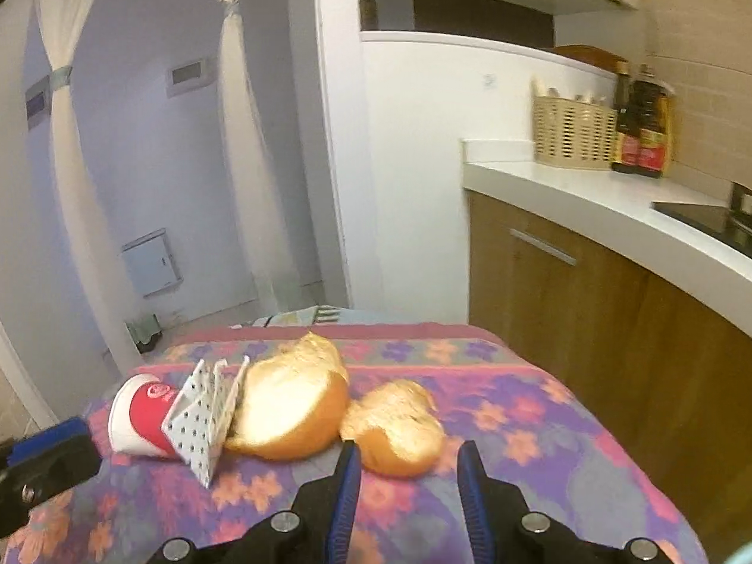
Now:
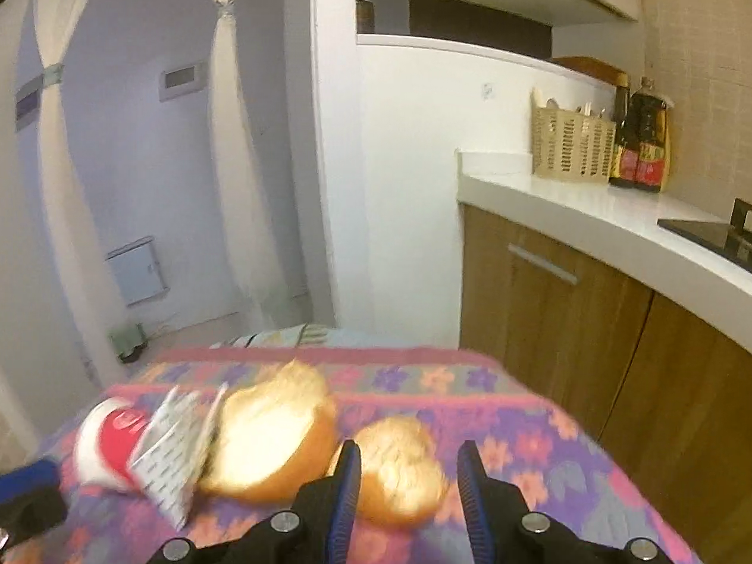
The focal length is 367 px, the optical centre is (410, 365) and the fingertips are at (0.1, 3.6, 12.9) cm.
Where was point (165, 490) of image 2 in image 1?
[192, 451]
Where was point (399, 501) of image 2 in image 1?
[403, 453]
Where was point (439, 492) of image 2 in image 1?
[440, 446]
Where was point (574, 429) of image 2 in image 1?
[567, 396]
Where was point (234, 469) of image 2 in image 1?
[255, 431]
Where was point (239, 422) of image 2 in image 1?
[260, 389]
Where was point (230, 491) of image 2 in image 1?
[252, 450]
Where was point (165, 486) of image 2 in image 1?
[192, 448]
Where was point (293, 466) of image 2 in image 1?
[309, 426]
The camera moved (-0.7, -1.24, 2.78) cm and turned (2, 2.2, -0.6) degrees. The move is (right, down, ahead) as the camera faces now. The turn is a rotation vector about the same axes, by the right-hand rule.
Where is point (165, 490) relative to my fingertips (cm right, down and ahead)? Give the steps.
Same point in image 1: (192, 451)
Lens distortion: too large to triangulate
Depth by eye ~ 17.7 cm
Right of the camera ~ -14.9 cm
Down from the camera ~ 7.6 cm
Offset = (right, down, depth) - fingertips = (-14.9, 7.6, 17.7) - (0.1, 3.6, 12.9) = (-15.0, 4.0, 4.8) cm
Between the fingers? no
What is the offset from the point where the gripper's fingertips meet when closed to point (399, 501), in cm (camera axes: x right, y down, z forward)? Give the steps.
Same point in image 1: (403, 453)
Lens distortion: too large to triangulate
Depth by eye ~ 17.8 cm
Right of the camera ~ -0.6 cm
Down from the camera ~ 6.9 cm
Offset = (right, down, depth) - fingertips = (-0.6, 6.9, 17.8) - (0.1, 3.6, 12.9) = (-0.7, 3.3, 4.9) cm
Between the fingers? no
